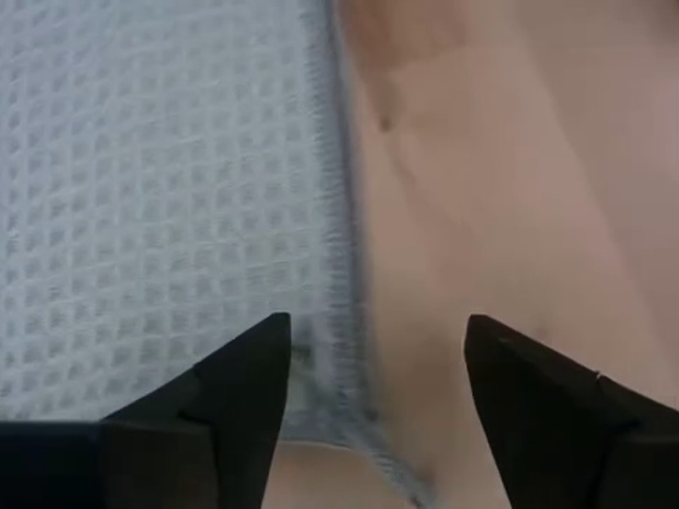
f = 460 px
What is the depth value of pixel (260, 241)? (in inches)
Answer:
Approx. 4.9 inches
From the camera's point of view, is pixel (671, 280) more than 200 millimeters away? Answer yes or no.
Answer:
No
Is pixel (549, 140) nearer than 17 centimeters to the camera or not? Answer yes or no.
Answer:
Yes
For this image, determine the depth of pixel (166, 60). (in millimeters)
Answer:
Approx. 136 millimeters
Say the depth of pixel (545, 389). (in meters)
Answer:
Approx. 0.071 meters
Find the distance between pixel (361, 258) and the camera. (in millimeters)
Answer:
Approx. 121 millimeters
